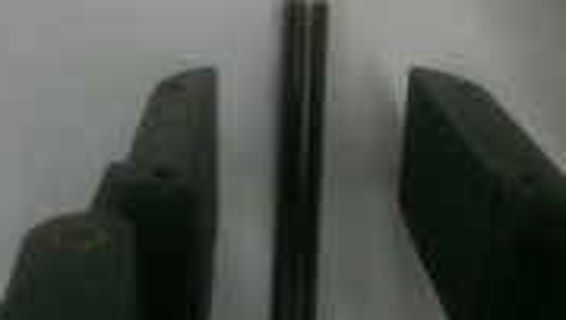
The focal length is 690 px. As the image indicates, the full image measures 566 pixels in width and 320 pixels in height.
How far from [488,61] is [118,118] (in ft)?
0.214

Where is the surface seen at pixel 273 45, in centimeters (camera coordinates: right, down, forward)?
(-0.2, -2.0, 11.9)

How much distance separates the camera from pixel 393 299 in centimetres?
12.4

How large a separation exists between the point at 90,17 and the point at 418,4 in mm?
58

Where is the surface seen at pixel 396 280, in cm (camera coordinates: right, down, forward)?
(2.0, 2.0, 12.4)

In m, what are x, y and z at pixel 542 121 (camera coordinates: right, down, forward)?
(0.045, -0.007, 0.122)

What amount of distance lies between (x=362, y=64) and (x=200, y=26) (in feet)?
0.095

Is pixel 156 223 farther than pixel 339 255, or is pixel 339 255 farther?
pixel 339 255

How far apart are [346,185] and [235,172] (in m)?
0.019

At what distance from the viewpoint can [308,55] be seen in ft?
0.378

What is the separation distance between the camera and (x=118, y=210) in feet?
0.237

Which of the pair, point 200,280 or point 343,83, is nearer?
point 200,280

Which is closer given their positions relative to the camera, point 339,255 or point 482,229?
point 482,229

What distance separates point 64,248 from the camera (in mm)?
66

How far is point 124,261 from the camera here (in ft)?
0.212

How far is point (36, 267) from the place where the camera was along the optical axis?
6.3 centimetres

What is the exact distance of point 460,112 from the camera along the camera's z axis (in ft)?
0.273

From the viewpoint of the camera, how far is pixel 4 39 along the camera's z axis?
0.384 feet

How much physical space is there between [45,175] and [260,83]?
0.134 feet

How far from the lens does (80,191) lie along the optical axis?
0.120 m
